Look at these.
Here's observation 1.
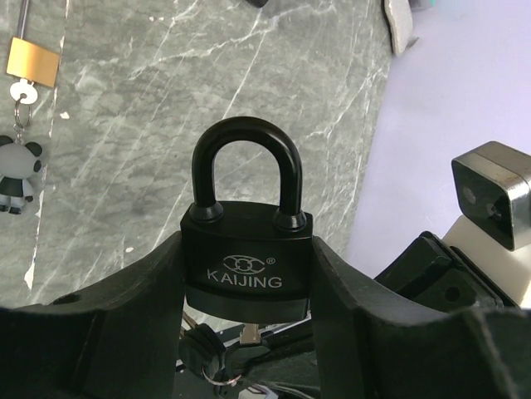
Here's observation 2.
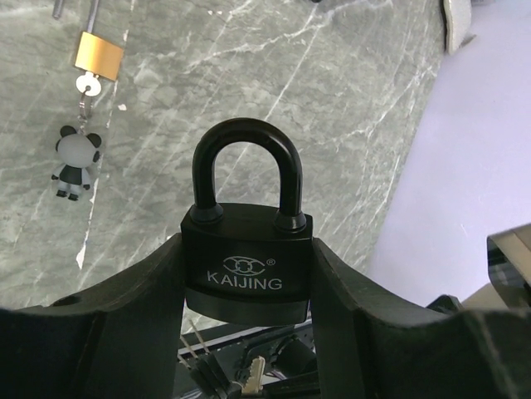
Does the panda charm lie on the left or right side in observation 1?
Left.
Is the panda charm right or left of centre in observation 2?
Left.
